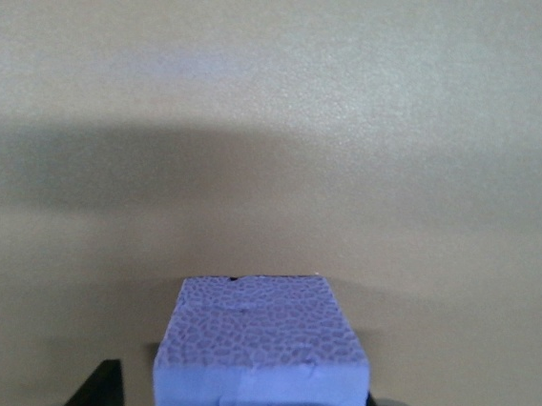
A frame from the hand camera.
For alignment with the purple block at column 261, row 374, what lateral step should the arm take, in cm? right: 1.3
